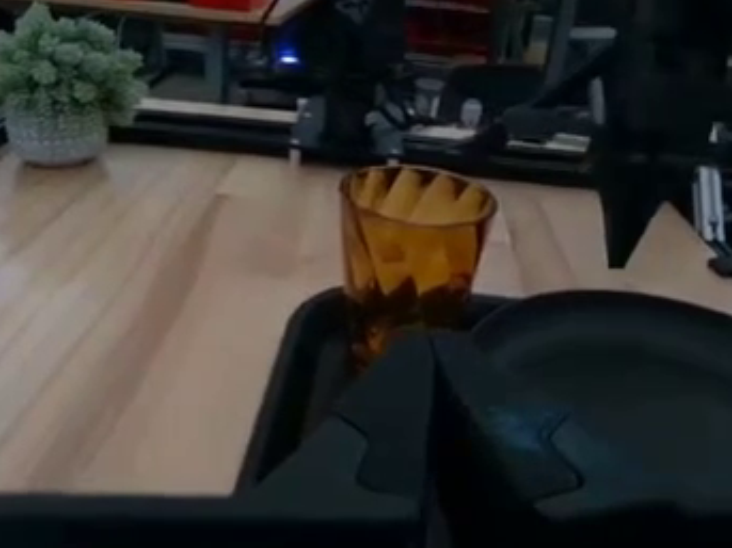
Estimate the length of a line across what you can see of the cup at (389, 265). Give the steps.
Physical span ≈ 8.0 cm
Endpoints: (342, 265), (476, 265)
Apparent span = 476 - 342 = 134 px
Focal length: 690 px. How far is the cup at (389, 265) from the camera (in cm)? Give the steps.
Distance from the camera = focal length × physical span / apparent span = 690 × 8.0 / 134 = 41.2 cm
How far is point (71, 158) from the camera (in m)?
0.714
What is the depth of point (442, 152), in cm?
81.3
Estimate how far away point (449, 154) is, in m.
0.814
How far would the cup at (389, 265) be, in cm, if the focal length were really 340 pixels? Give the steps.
Distance from the camera = focal length × physical span / apparent span = 340 × 8.0 / 134 = 20.3 cm
